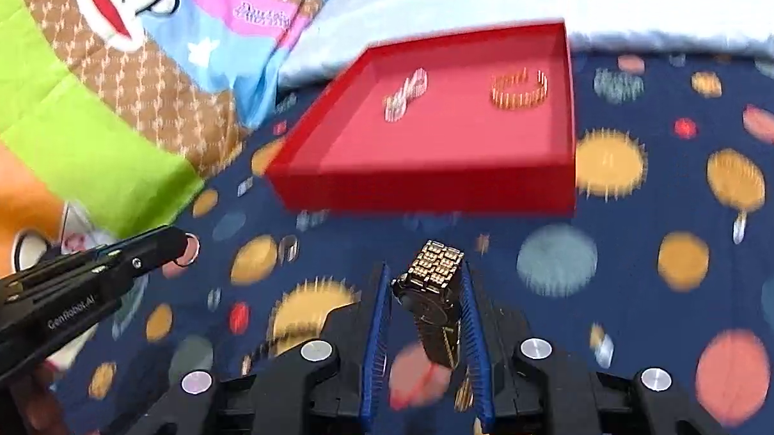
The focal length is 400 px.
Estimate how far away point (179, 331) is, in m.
0.260
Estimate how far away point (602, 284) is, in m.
0.208
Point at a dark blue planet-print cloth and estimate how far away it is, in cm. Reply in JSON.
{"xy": [719, 254], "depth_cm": 19.2}
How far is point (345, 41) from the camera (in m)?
0.541
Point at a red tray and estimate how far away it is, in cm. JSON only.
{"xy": [339, 141], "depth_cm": 40.5}
